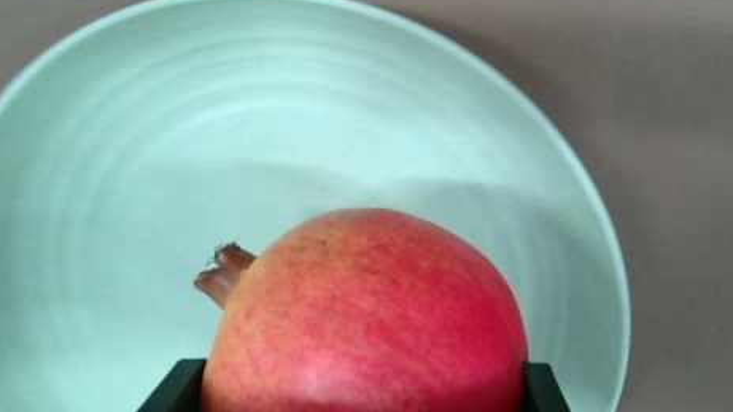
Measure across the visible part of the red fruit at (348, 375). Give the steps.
Actual span ≈ 7.1 cm
Edge pixels: (204, 381), (522, 368)
Apparent span = √((522 − 204)² + (381 − 368)²) = 318 px
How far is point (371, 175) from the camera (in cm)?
20.8
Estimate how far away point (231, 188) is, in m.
0.21
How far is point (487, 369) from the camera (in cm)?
13.2
